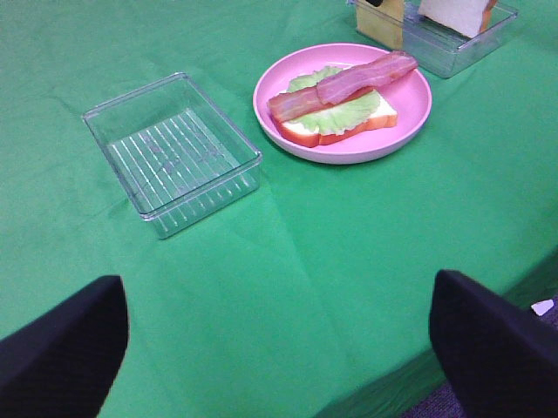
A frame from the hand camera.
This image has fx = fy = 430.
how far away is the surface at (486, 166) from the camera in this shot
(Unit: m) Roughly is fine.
Somewhere near 0.47 m.

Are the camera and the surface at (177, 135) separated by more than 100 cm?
No

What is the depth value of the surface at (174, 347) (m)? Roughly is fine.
Estimated at 0.37 m.

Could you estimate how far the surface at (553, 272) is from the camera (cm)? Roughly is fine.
43 cm.

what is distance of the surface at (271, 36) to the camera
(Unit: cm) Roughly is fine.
67 cm, roughly.

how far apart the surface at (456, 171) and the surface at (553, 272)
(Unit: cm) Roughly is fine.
They're about 14 cm apart.

